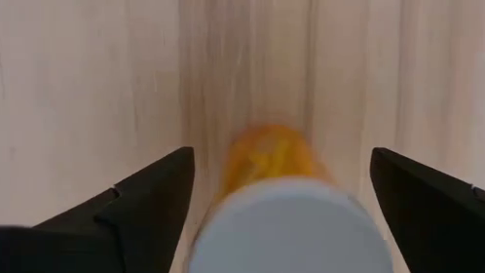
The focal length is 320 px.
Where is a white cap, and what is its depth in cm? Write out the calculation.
Location: (288, 230)
Edges: (204, 228), (376, 228)
Apparent size = 376 - 204 = 172 px
True size ~ 3.5 cm
Depth = focal length * true size / apparent size = 320 * 3.5 / 172 = 6.5 cm
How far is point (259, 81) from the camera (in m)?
0.127
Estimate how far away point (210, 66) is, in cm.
12.4
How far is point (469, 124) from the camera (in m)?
0.134
